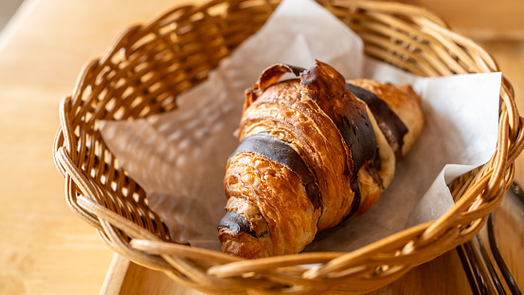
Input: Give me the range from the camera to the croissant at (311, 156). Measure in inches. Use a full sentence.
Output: The depth of the croissant at (311, 156) is 14.4 in.
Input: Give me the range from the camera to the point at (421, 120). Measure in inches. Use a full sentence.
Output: The depth of the point at (421, 120) is 17.1 in.
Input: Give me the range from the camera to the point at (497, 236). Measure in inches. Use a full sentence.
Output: The depth of the point at (497, 236) is 15.4 in.
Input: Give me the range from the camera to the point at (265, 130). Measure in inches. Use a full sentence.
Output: The depth of the point at (265, 130) is 15.0 in.
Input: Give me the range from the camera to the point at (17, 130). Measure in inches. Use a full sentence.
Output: The depth of the point at (17, 130) is 19.4 in.
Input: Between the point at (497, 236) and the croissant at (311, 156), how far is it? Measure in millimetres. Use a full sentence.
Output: As the crow flies, the croissant at (311, 156) to the point at (497, 236) is 114 mm.
